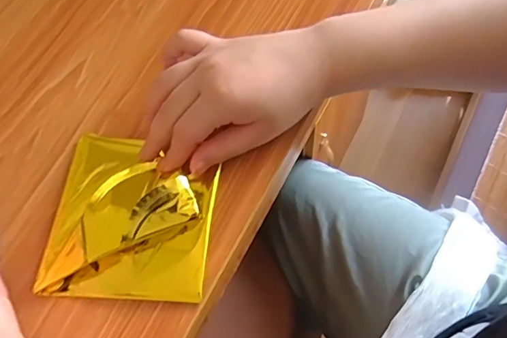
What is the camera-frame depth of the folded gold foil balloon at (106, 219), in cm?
34.2
